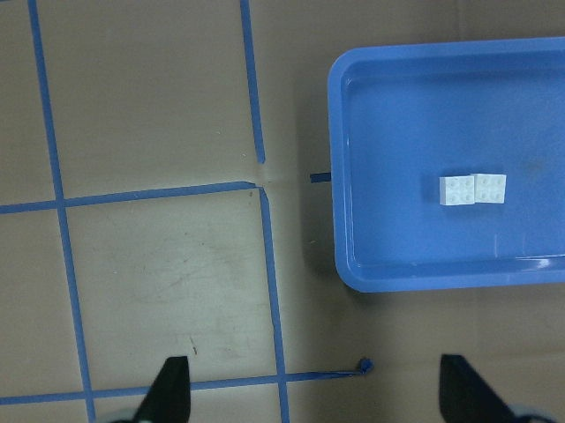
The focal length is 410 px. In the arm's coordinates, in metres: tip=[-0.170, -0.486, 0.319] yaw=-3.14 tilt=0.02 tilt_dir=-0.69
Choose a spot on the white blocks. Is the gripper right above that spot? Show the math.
White blocks: at (474, 189)
Where the gripper would land: (300, 236)
Gap right in the picture ≈ 0.194 m
Gap up in the picture ≈ 0.056 m
Picture right, in the arm's axes = (cos(yaw), sin(yaw)) = (cos(-3.14), sin(-3.14)) = (-1.000, -0.002)
Picture up, in the arm's axes = (-sin(yaw), cos(yaw)) = (0.002, -1.000)
Move = gap right · picture right + gap up · picture up = 0.194 · (-1.000, -0.002) + 0.056 · (0.002, -1.000) = (-0.194, -0.056) m
New position = tip + move = (-0.170, -0.486) + (-0.194, -0.056) = (-0.364, -0.542) m
Distance to move = √((-0.194)² + (-0.056)²) = 0.202 m
Lined up (within 0.02 m)? 0.202 ≥ 0.02, so no
